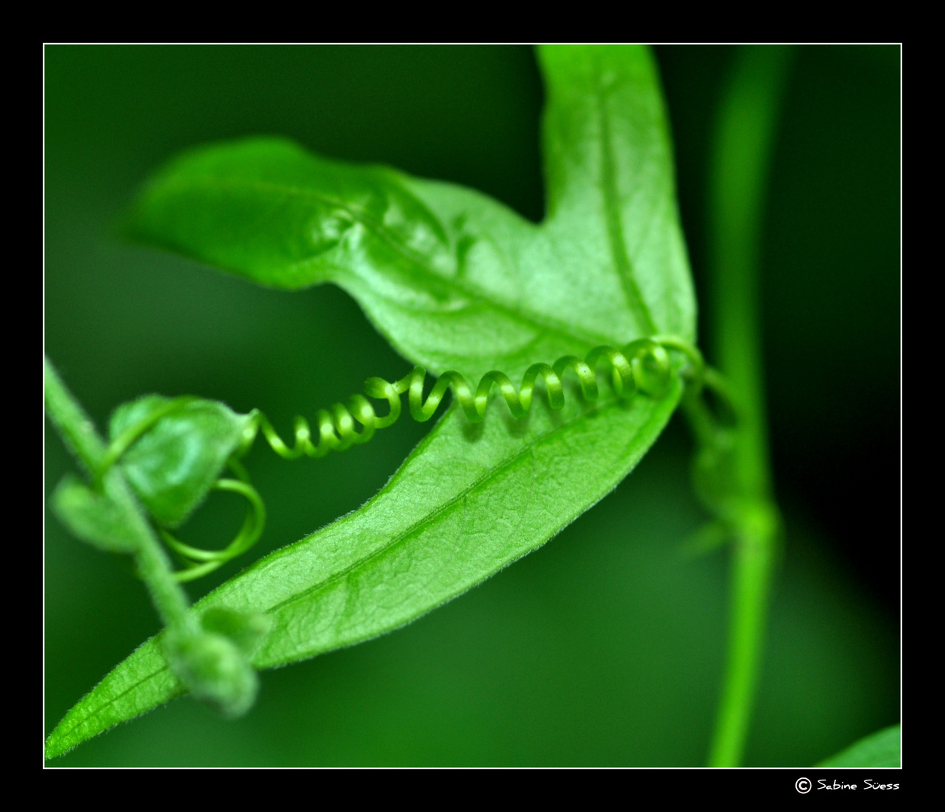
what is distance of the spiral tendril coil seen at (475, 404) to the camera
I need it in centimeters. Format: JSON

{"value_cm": 10.1}

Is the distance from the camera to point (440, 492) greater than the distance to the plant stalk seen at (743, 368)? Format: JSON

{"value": false}

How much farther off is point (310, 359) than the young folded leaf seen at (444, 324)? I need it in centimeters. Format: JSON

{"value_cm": 5.3}

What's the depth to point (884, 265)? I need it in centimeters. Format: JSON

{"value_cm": 16.5}

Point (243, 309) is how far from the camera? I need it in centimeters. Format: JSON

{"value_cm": 16.4}

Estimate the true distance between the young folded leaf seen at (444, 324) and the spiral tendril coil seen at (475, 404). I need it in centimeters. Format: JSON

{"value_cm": 1.0}

